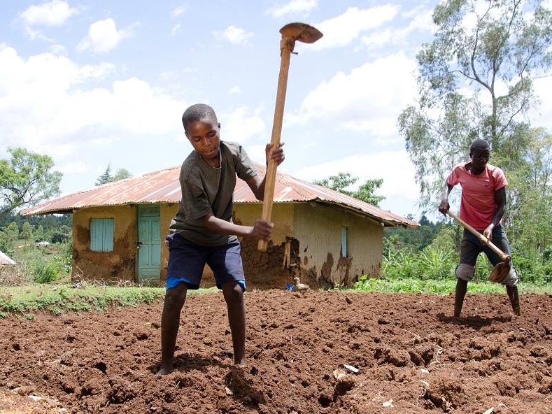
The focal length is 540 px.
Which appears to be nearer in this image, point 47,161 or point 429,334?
point 429,334

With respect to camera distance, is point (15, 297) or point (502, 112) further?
point (502, 112)

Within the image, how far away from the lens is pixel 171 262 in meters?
3.38

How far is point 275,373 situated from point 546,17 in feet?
76.6

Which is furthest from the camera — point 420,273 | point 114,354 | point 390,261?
point 390,261

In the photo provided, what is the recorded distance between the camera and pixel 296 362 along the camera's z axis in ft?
11.5

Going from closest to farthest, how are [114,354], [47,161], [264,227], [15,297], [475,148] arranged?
1. [264,227]
2. [114,354]
3. [475,148]
4. [15,297]
5. [47,161]

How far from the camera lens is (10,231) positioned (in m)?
40.3

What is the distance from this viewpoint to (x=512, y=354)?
3545mm

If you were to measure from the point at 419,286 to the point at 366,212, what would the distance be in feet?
8.97

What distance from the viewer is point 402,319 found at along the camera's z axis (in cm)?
475

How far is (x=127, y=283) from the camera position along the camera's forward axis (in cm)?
1235

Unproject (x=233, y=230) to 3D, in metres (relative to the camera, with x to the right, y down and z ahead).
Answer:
(-0.25, 0.14, 3.14)

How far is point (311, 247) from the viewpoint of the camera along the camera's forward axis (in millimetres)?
11877

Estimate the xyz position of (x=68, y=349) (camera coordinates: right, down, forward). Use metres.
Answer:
(-1.49, 1.02, 3.84)

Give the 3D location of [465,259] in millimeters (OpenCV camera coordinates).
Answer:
(1765, 493, 5065)

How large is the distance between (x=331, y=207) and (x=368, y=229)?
3.01 m

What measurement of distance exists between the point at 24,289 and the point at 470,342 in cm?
651

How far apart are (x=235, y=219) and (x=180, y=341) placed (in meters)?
7.83

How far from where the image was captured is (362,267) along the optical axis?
15.2 metres

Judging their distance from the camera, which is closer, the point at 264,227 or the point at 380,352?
the point at 264,227

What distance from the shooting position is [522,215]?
20315mm

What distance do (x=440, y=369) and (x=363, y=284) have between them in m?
8.32
